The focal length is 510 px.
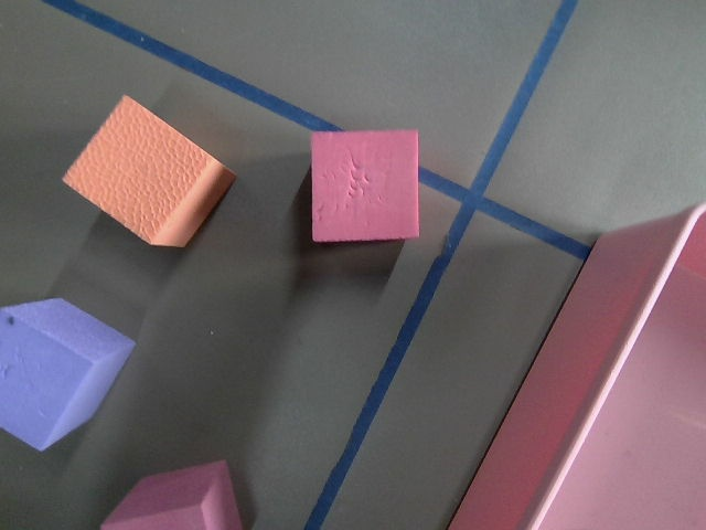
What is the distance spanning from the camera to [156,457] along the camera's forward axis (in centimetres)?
34.4

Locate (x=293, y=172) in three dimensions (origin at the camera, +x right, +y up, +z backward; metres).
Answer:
(-0.040, 0.061, -0.341)

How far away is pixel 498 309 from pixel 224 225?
193 millimetres

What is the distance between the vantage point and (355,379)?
1.131 ft

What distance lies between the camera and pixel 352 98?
0.341m

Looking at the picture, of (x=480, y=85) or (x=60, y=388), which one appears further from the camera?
(x=480, y=85)

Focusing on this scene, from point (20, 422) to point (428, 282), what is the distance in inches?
10.05

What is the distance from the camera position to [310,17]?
339 mm

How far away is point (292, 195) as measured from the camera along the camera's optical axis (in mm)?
342

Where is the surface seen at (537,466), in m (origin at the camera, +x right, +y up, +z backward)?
(0.097, -0.108, -0.270)

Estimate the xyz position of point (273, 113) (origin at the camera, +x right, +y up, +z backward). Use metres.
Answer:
(-0.054, 0.100, -0.340)

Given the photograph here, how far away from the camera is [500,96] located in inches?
13.48

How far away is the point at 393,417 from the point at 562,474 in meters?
0.123

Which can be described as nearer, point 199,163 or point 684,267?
point 199,163

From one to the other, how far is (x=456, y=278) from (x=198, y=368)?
0.604ft

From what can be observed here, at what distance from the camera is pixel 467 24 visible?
34.1 cm

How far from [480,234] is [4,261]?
1.046 ft

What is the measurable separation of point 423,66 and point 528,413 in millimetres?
234

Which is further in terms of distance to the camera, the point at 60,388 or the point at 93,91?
the point at 93,91

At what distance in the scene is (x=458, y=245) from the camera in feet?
1.128

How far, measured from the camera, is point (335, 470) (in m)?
0.346
